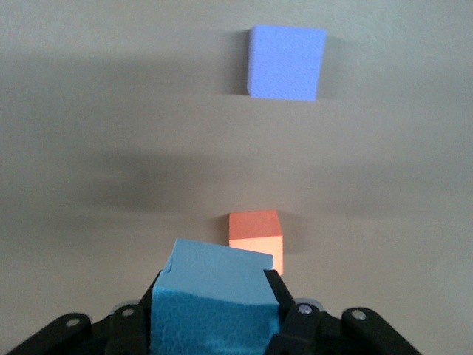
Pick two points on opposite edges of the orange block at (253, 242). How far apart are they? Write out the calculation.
Real span ≈ 6.2 cm
Edges: (229, 242), (282, 242)
Span in the image = 282 - 229 = 53 px
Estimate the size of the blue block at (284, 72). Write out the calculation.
Real span ≈ 5.8 cm
Edges: (283, 98), (288, 27)
Span in the image = √((288 - 283)² + (98 - 27)²) = 71 px
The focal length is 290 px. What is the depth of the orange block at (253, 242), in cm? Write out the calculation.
Depth = focal length × real span / span in the image = 290 × 6.2 / 53 = 33.9 cm
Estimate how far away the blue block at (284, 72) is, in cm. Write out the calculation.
Depth = focal length × real span / span in the image = 290 × 5.8 / 71 = 23.7 cm
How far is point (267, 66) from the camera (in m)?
0.246
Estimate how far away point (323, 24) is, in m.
0.287
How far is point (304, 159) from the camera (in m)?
0.349
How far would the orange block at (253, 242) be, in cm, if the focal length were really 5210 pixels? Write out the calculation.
Depth = focal length × real span / span in the image = 5210 × 6.2 / 53 = 609.5 cm
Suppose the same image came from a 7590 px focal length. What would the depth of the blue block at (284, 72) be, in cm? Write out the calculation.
Depth = focal length × real span / span in the image = 7590 × 5.8 / 71 = 620.0 cm
